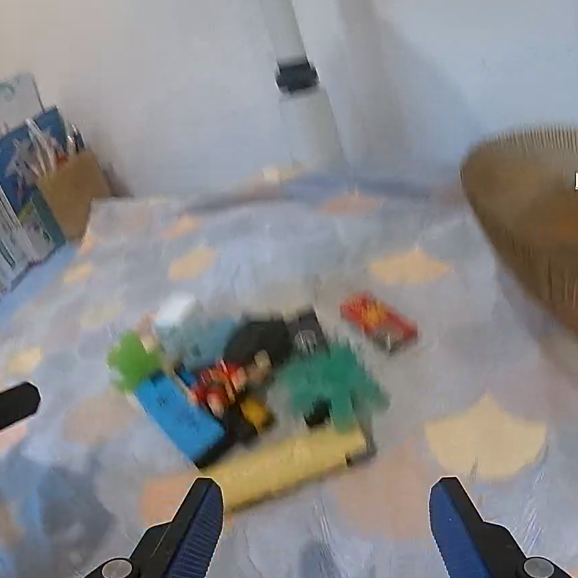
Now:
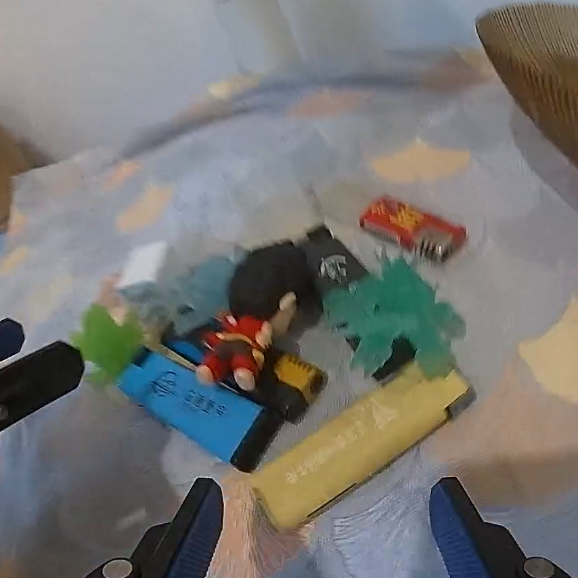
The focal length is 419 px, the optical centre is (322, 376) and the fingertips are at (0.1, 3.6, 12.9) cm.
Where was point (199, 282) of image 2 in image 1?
[210, 333]
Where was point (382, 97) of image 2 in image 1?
[396, 204]
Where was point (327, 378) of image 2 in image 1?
[277, 420]
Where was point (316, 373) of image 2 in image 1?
[269, 414]
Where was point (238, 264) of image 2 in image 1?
[238, 326]
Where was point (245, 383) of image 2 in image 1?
[217, 411]
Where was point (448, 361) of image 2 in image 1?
[356, 423]
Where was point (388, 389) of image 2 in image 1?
[313, 435]
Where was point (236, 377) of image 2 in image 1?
[211, 405]
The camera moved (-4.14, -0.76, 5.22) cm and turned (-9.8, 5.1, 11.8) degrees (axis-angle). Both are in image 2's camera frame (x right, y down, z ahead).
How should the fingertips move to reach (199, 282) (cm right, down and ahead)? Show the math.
Same point in image 1: (210, 333)
Lens distortion: small
Without the rotation = (210, 333) rotated by (9.8, -5.1, -11.8) degrees = (151, 286)
Shift in x = 151 - 199 = -48 px
Pixels from centre = 151 - 322 = -171 px
Depth = (focal length · move right - pixels from centre · move ahead) / shift = (419 · (-4.14) - (-171) · 5.22) / (-48) = (-1734.66 - (-892.62)) / (-48) = -842.04 / (-48) = 17.5 cm
Right of the camera ≈ -5.4 cm
Down from the camera ≈ -4.1 cm
From the fingertips = (right, down, depth) - fingertips = (-5.4, -4.1, 17.5) - (0.1, 3.6, 12.9) = (-5.5, -7.7, 4.6) cm
Would closing now pinch that exact spot? no
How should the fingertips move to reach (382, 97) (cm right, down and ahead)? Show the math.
Same point in image 1: (396, 204)
Lens distortion: too large to triangulate
Depth by eye ≈ 23.6 cm
Right of the camera ≈ 4.0 cm
Down from the camera ≈ -19.0 cm
From the fingertips = (right, down, depth) - fingertips = (4.0, -19.0, 23.6) - (0.1, 3.6, 12.9) = (3.9, -22.6, 10.7) cm
Would closing now pinch that exact spot? no
